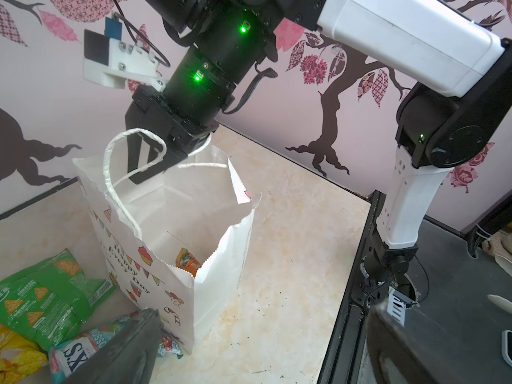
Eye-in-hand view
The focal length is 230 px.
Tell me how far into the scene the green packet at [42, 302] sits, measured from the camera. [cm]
Roughly 35.8 centimetres from the viewpoint.
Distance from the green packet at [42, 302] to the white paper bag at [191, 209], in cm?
Roughly 26.2 centimetres in a straight line.
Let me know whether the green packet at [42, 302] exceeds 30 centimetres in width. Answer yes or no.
No.
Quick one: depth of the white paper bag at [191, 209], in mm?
Roughly 430 millimetres.
